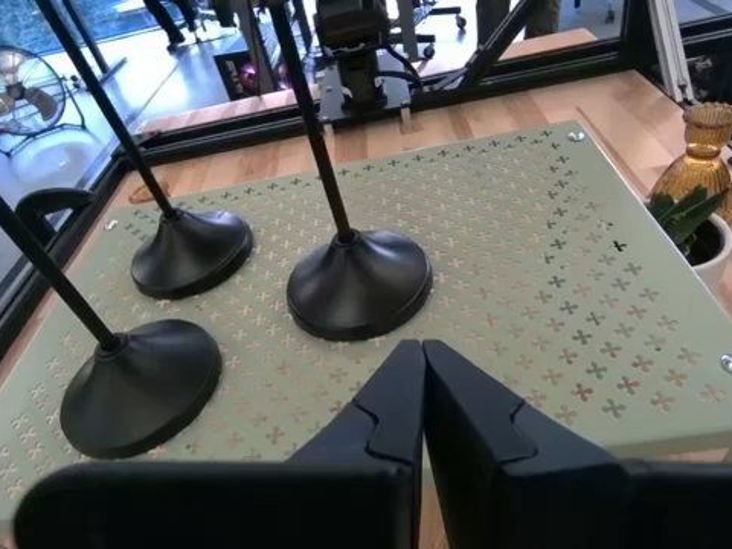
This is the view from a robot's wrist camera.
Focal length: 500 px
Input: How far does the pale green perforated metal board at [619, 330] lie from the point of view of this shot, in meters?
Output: 0.19
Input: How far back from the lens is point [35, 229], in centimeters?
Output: 66
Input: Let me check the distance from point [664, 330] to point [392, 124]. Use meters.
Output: 0.55
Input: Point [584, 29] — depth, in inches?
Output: 30
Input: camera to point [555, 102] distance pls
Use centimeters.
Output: 64
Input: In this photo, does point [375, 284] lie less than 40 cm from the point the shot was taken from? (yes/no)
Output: Yes
